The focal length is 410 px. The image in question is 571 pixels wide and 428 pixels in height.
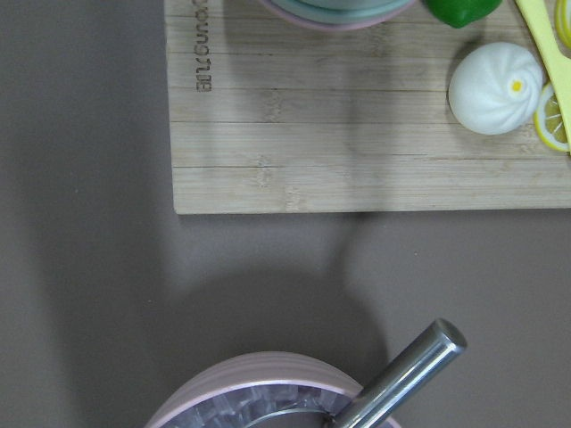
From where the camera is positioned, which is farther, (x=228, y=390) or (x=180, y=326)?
(x=180, y=326)

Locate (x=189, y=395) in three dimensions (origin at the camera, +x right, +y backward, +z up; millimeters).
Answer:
(-56, -239, -106)

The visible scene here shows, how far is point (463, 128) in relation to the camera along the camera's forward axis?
11.76 inches

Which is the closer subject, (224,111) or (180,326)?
(224,111)

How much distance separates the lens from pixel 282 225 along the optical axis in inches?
12.35

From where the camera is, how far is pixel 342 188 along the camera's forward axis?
29.8cm

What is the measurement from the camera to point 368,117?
29.1 centimetres

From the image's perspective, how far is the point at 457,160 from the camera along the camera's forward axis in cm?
30.3

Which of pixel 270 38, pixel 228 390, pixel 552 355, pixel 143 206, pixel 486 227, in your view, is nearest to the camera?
pixel 228 390

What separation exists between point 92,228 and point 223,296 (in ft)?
0.358

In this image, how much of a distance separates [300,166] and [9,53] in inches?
8.31

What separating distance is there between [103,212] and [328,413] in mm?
206

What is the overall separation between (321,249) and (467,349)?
0.154m

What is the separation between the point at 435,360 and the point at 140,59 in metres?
0.262

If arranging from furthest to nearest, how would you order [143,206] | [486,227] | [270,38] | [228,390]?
1. [486,227]
2. [143,206]
3. [270,38]
4. [228,390]

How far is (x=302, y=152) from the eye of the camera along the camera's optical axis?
29.1 cm

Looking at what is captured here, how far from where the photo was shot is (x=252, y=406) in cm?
25.3

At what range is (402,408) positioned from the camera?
0.351 metres

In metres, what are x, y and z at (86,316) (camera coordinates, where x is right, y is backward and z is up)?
(-0.153, -0.314, -0.080)

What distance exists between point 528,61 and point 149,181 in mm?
268

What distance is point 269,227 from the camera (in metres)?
0.313

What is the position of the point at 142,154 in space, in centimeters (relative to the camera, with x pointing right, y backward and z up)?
(-10.3, -29.6, 4.2)

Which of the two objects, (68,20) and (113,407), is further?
(113,407)
